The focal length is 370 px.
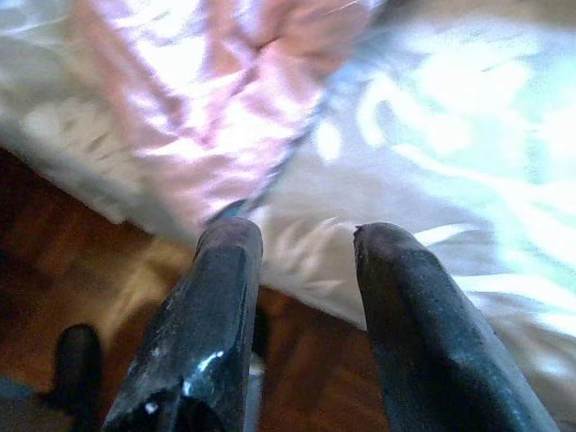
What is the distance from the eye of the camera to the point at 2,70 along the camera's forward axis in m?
0.268

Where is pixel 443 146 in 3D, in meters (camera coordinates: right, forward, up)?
(0.110, 0.259, 0.049)

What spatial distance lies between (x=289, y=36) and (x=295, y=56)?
13 mm

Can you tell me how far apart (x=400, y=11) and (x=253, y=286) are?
0.272 metres

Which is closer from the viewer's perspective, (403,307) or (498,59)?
(403,307)

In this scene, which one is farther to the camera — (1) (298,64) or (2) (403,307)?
(1) (298,64)

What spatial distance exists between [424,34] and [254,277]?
26.6cm

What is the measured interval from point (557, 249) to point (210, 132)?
9.89 inches

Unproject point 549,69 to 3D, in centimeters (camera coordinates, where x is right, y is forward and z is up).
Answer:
(19.7, 27.3, 11.1)

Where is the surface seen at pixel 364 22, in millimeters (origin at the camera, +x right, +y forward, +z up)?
(48, 229, 122)

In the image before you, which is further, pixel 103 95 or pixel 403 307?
pixel 103 95

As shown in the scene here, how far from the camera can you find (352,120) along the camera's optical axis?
25.7 cm

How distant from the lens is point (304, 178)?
10.15 inches

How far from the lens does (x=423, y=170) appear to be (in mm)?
257

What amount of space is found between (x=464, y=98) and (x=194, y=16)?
194 mm

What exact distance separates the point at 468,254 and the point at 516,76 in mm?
140

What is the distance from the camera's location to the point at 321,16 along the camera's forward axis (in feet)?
0.750

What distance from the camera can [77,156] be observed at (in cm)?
29.3

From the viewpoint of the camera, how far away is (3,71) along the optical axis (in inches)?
10.59

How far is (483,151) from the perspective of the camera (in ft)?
0.853

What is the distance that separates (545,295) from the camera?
0.831ft
